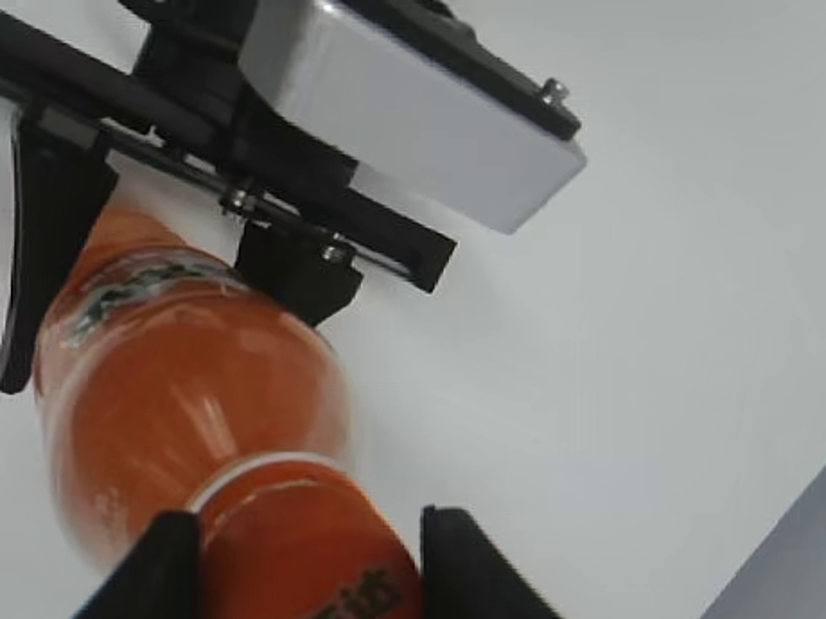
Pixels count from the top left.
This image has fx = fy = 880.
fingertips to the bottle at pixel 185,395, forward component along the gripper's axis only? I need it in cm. 3.2 cm in the pointing direction.
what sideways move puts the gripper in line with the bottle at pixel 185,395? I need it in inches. Around 0.8 in to the left.
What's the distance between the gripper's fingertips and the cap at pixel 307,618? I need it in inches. 0.5 in.
